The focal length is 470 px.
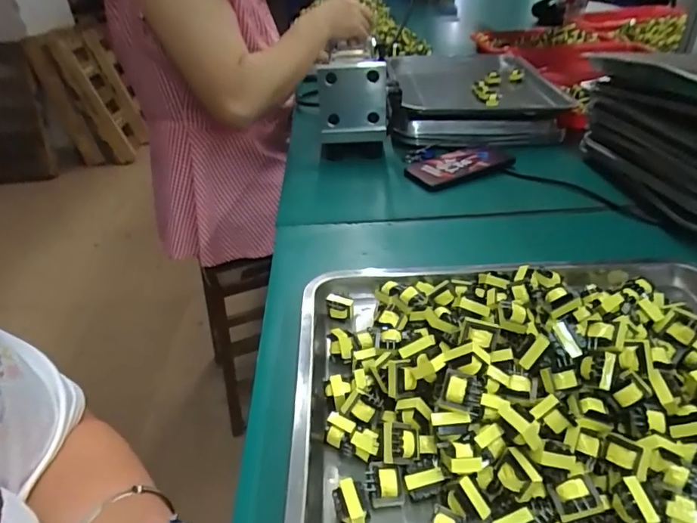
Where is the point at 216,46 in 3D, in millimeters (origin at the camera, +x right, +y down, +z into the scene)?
(-207, -337, 733)

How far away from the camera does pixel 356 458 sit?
0.32m

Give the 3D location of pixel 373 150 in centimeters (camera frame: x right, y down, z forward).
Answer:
(4.1, -18.4, 77.8)

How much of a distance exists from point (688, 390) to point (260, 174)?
2.547 feet

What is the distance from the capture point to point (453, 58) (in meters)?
1.10

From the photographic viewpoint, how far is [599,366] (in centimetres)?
30.5

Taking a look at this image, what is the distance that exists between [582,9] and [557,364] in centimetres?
153.3

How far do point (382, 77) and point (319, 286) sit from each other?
0.40 meters

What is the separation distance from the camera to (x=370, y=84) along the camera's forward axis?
0.72m

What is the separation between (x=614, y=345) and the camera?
1.009 ft

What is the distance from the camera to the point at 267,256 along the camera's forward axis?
3.167ft

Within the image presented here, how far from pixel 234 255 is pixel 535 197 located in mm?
588

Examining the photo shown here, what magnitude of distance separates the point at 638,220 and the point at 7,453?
2.145 ft

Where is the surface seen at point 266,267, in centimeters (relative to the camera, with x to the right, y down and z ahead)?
(-17.6, 1.4, 100.3)

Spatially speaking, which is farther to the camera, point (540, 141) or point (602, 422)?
point (540, 141)

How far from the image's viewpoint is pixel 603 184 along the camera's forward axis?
652 mm

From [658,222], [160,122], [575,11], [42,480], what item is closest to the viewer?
[42,480]

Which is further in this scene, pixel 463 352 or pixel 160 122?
pixel 160 122

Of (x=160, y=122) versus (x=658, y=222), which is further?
(x=160, y=122)

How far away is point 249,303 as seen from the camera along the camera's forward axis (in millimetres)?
1511

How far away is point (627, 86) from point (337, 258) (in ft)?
1.32

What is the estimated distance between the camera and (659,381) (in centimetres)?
30.9

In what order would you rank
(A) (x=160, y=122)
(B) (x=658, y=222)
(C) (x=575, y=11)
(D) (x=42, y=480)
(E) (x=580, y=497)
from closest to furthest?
(E) (x=580, y=497) < (D) (x=42, y=480) < (B) (x=658, y=222) < (A) (x=160, y=122) < (C) (x=575, y=11)
